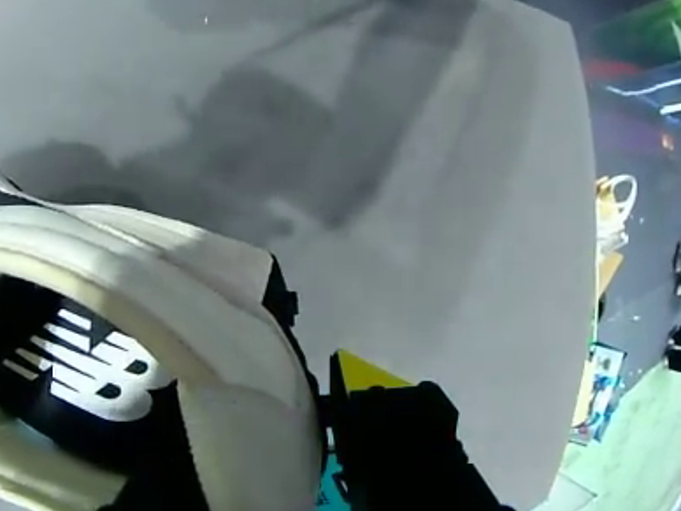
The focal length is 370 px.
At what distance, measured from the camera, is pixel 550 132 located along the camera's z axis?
482 millimetres

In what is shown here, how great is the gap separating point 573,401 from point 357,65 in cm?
67.9

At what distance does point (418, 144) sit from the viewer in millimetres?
409

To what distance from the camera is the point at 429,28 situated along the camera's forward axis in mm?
402

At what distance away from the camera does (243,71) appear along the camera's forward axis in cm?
33.9

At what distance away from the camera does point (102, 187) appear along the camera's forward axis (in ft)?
1.01

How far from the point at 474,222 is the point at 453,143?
10.1cm

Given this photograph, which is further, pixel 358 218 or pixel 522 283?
pixel 522 283

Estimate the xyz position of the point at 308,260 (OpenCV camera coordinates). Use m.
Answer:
(-0.033, 0.005, 0.381)

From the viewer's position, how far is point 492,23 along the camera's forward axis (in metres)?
0.43

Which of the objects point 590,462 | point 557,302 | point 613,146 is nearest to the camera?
point 557,302

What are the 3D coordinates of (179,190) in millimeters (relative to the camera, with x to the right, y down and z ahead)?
(-156, -61, 334)

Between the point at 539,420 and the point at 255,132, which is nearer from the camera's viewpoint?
the point at 255,132

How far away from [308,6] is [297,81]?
0.327ft

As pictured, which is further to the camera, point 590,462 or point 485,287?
point 590,462

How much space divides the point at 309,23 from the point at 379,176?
0.628ft

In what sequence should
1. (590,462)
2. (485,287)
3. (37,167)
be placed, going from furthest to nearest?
1. (590,462)
2. (485,287)
3. (37,167)

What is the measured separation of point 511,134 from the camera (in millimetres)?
455

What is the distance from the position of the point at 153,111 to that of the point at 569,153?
58.8 cm

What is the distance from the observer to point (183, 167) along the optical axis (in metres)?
0.33

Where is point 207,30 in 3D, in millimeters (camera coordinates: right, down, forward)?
(-139, -235, 322)

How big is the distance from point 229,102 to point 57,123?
0.19 m

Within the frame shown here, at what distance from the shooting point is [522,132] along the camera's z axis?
462mm
